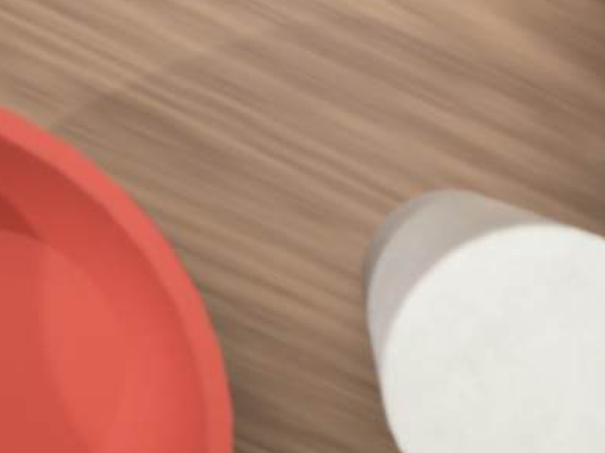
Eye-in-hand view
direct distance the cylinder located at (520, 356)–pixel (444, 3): 6.3 cm
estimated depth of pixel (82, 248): 10.5 cm
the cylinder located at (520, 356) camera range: 6.2 cm
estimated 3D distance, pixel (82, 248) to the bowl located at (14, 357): 2.2 cm
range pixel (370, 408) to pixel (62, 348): 5.1 cm
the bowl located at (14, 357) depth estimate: 11.1 cm
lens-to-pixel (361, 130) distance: 10.8 cm
